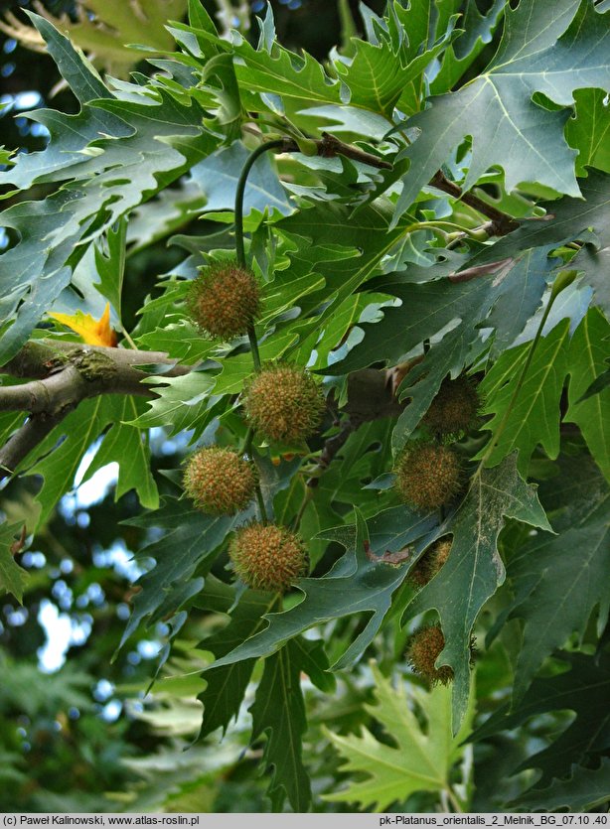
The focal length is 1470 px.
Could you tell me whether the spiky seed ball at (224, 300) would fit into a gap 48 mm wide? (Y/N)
Y
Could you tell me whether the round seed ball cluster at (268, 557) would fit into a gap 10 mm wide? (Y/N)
N
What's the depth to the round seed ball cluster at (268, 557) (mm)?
486 mm
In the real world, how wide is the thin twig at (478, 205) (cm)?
0.4 cm
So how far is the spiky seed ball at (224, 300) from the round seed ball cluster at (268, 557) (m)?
0.087 m
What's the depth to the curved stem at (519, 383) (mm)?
489 mm
